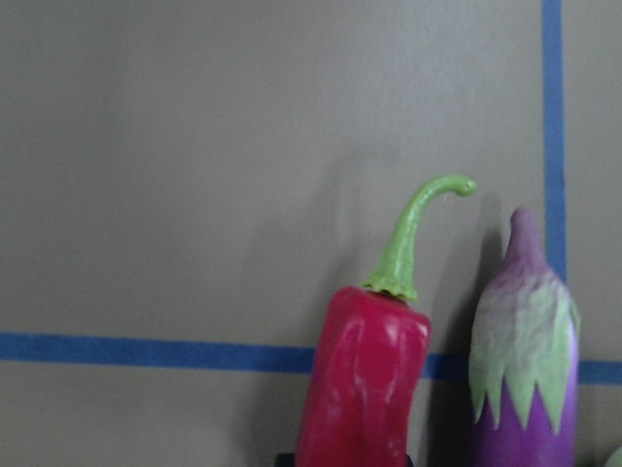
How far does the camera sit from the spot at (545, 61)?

about 0.205m

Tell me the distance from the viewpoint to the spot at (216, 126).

about 0.182m

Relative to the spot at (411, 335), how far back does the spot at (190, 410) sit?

about 0.045m

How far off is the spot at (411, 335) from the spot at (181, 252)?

about 0.095m

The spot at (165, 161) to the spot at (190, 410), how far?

about 0.096m

